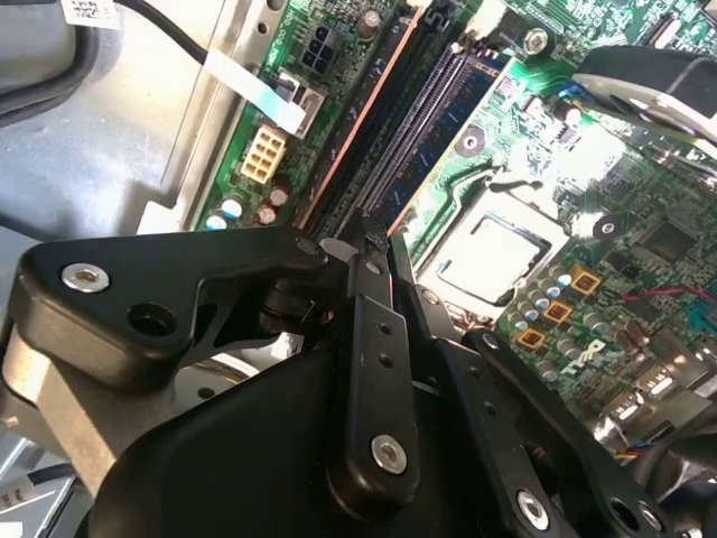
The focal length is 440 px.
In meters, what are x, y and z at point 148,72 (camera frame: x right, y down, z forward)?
(-0.081, -0.076, 0.170)

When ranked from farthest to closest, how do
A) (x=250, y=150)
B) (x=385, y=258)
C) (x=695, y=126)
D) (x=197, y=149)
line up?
(x=197, y=149) > (x=250, y=150) > (x=385, y=258) > (x=695, y=126)

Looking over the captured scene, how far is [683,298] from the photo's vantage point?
212mm

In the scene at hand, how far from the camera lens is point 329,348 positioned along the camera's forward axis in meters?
0.096

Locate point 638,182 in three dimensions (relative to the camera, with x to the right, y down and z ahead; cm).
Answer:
(11.6, -3.5, 18.1)

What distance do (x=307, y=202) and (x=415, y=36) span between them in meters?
0.067

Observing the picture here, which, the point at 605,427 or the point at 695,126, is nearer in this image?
the point at 695,126

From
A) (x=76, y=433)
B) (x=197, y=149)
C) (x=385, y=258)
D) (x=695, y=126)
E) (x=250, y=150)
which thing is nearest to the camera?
(x=76, y=433)

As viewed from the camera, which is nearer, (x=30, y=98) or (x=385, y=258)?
(x=385, y=258)

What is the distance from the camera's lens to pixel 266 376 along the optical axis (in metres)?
0.077

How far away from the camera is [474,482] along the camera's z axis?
0.071 m

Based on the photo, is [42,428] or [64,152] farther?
[64,152]

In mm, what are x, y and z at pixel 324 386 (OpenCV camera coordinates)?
(-6, 22, 81)

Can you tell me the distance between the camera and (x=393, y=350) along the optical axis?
89 millimetres

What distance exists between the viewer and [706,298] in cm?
21.0

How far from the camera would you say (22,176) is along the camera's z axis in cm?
19.0

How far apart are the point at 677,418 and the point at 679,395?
2.4 centimetres

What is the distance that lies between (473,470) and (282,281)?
0.057m

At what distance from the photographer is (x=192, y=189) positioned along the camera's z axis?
0.619 ft

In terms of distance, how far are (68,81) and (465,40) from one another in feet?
0.469

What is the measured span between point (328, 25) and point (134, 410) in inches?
5.21

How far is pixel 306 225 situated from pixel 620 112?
112 mm

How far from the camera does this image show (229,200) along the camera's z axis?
0.172 m
